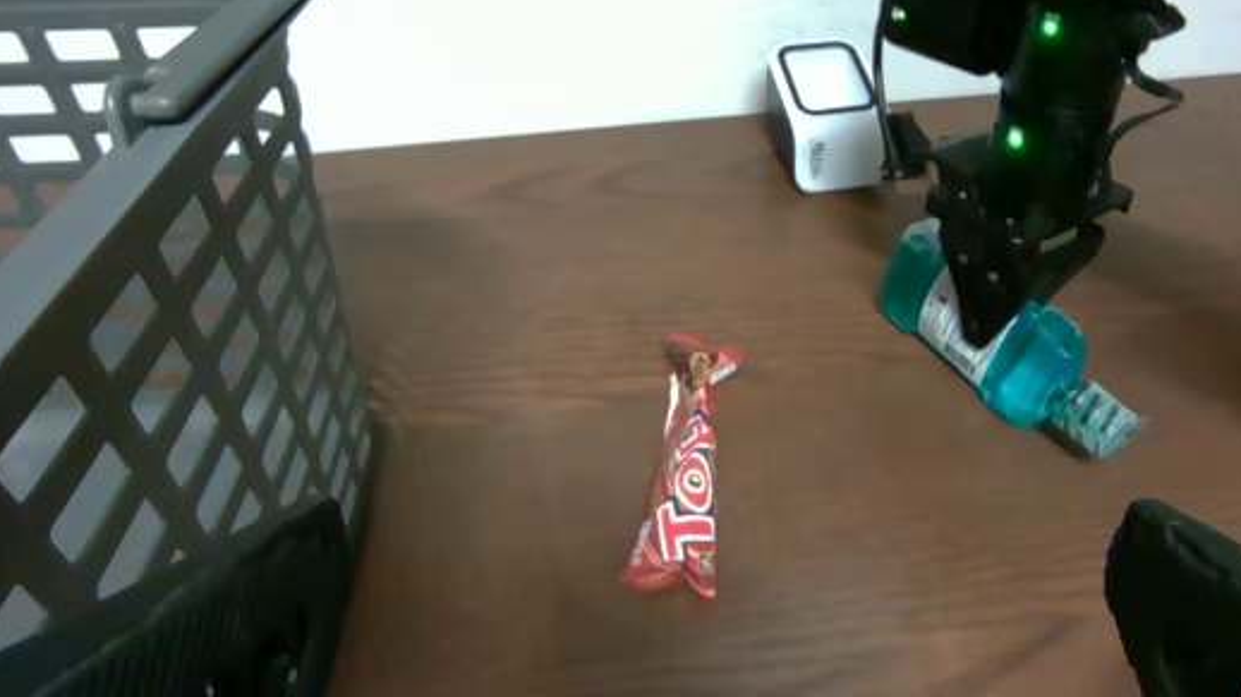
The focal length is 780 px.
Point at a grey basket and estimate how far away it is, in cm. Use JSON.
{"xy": [161, 413], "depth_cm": 21.6}
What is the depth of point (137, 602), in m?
0.067
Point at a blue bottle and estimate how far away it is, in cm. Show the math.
Pixel: (1024, 370)
Opposite edges: (895, 256), (1127, 442)
Span in the image = √((1127 − 895)² + (442 − 256)²) = 297 px
Real span ≈ 17.4 cm
Depth = focal length × real span / span in the image = 780 × 17.4 / 297 = 45.7 cm
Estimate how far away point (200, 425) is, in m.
0.238
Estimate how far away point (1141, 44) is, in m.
0.348
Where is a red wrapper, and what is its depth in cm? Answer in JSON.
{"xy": [679, 532], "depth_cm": 38.1}
